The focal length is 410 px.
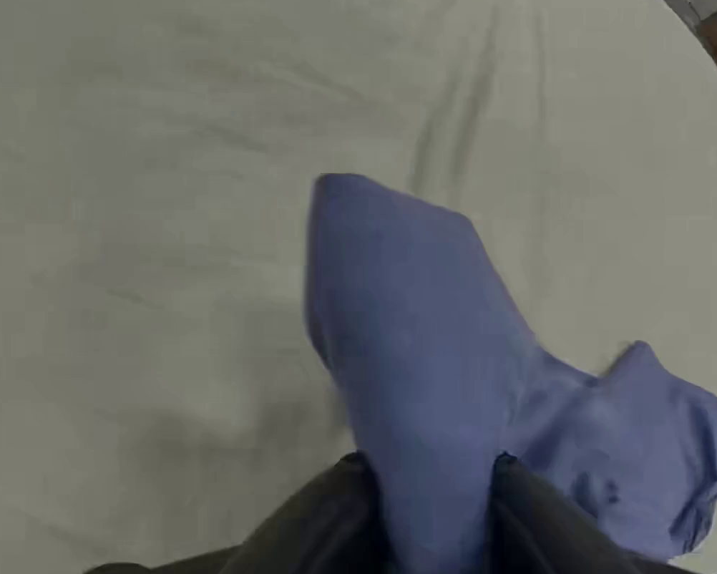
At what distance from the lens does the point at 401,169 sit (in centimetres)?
25.1

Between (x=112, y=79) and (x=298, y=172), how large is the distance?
0.131 m

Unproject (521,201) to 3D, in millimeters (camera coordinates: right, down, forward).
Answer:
(121, -65, 284)

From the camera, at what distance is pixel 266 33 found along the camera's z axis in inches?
9.34

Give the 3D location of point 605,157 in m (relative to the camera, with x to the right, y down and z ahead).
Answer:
(0.250, -0.134, 0.349)

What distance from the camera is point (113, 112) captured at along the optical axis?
19.3 cm

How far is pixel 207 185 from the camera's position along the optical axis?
20.6 cm

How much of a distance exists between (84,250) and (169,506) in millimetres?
127

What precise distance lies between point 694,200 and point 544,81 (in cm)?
31.1

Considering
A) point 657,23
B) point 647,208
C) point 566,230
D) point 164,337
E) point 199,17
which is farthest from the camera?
point 657,23

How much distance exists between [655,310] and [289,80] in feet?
1.243

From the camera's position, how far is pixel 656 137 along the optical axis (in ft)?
1.376

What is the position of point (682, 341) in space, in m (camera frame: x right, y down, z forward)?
(0.337, 0.064, 0.333)

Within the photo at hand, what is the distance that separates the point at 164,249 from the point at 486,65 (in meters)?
0.298

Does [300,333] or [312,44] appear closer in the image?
[300,333]

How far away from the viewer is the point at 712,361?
354mm

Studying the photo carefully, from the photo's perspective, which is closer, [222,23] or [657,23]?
[222,23]

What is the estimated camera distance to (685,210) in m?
0.404

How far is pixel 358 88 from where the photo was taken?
25.4 centimetres

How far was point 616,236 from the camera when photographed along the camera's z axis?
0.324 metres

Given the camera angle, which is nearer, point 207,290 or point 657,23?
point 207,290

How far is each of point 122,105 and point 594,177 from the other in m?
0.385

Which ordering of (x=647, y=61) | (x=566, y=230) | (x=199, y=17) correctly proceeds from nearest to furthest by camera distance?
(x=199, y=17), (x=566, y=230), (x=647, y=61)
